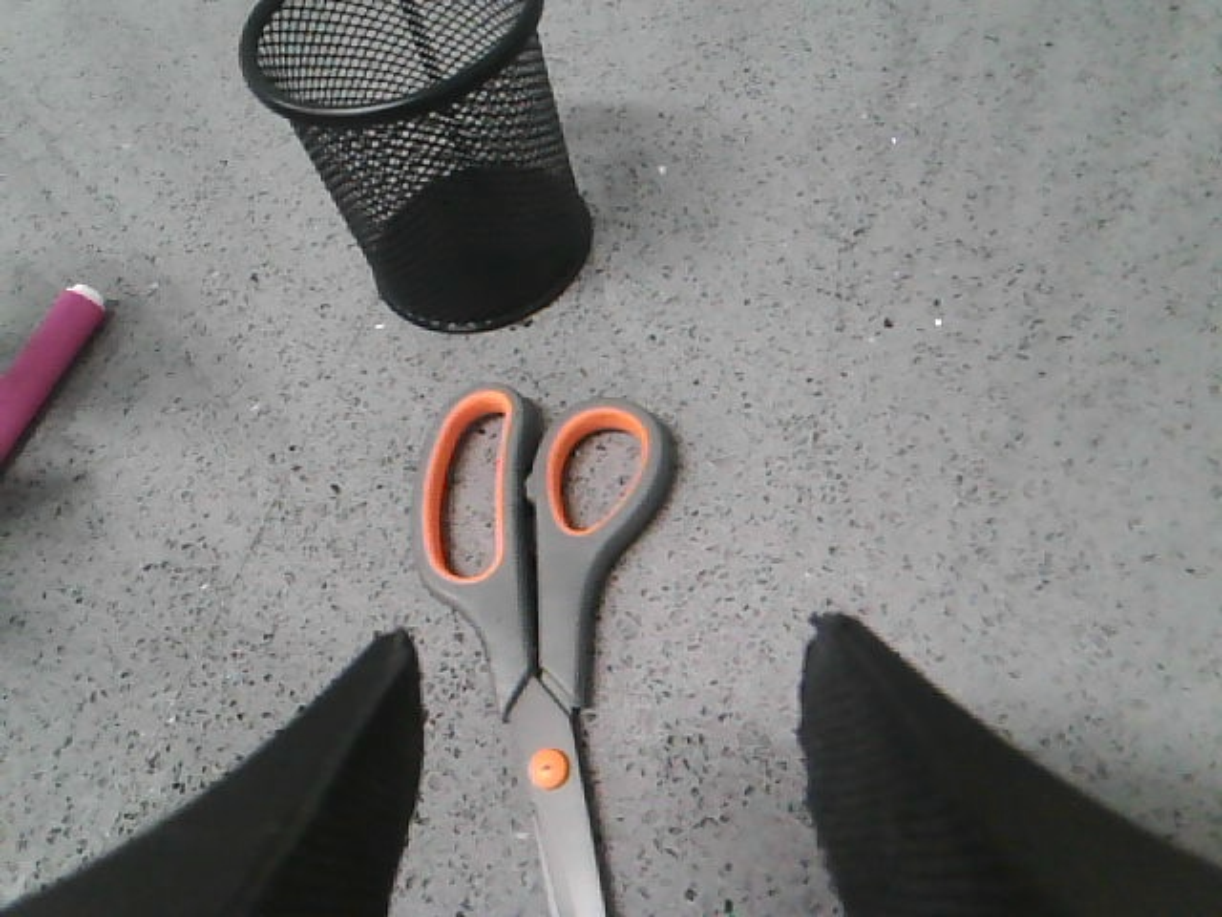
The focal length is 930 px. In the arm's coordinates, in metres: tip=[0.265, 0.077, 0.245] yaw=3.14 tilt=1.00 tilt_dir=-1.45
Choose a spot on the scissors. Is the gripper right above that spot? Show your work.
Scissors: at (531, 602)
Where the gripper would land: (732, 887)
Error right in the picture: about -0.047 m
Error up in the picture: about 0.072 m
Picture right, in the arm's axes = (cos(yaw), sin(yaw)) = (cos(3.14), sin(3.14)) = (-1.000, 0.002)
Picture up, in the arm's axes = (-sin(yaw), cos(yaw)) = (-0.002, -1.000)
Move = error right * picture right + error up * picture up = -0.047 * (-1.000, 0.002) + 0.072 * (-0.002, -1.000) = (0.047, -0.072) m
Target = tip + move = (0.265, 0.077) + (0.047, -0.072) = (0.312, 0.005) m
Length of the move = sqrt(0.047^2 + (-0.072)^2) = 0.086 m
Lined up (within 0.02 m)? 0.086 >= 0.02, so no
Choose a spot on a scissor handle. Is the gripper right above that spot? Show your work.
Scissor handle: at (493, 597)
Where the gripper would land: (732, 887)
Error right in the picture: about -0.057 m
Error up in the picture: about 0.074 m
Picture right, in the arm's axes = (cos(yaw), sin(yaw)) = (cos(3.14), sin(3.14)) = (-1.000, 0.002)
Picture up, in the arm's axes = (-sin(yaw), cos(yaw)) = (-0.002, -1.000)
Move = error right * picture right + error up * picture up = -0.057 * (-1.000, 0.002) + 0.074 * (-0.002, -1.000) = (0.057, -0.074) m
Target = tip + move = (0.265, 0.077) + (0.057, -0.074) = (0.322, 0.003) m
Length of the move = sqrt(0.057^2 + (-0.074)^2) = 0.093 m
Lined up (within 0.02 m)? 0.093 >= 0.02, so no
